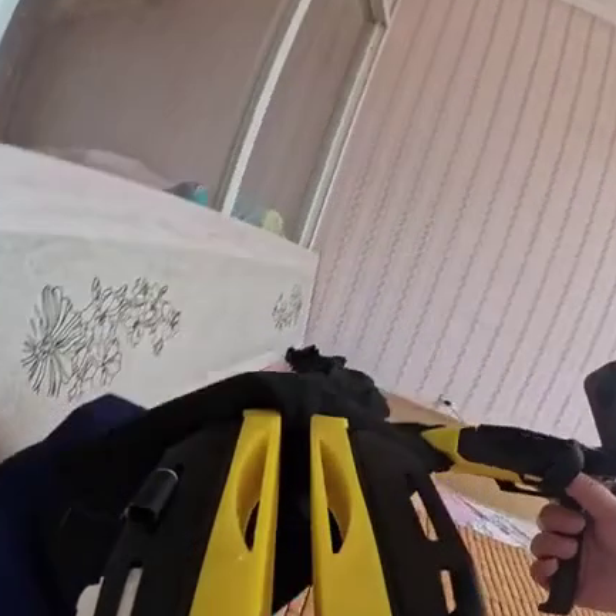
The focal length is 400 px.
### Estimate how far from the lens the surface at [528, 87] is.
[1] 5.7 feet
[2] 25.2 feet
[3] 12.0 feet
1

### Report the depth value at the surface at [407, 221].
[1] 2.5 feet
[2] 1.6 feet
[3] 4.0 feet
[4] 6.4 feet
4

### Camera distance of the surface at [583, 322]?
[1] 5.9 feet
[2] 2.8 feet
1

### What distance separates the surface at [248, 60] from the camera?
[1] 3.5 feet
[2] 1.9 feet
[3] 0.5 feet
[4] 1.0 feet
1

### How far into the scene is the surface at [613, 224], counting from the camera?
[1] 5.5 feet
[2] 10.7 feet
1

### What's the depth to the surface at [418, 222]?
[1] 1.4 feet
[2] 0.7 feet
[3] 3.0 feet
[4] 6.4 feet
4

### How far from the surface at [528, 87] is the surface at [248, 60]?
[1] 4.9 feet
[2] 2.8 feet
1

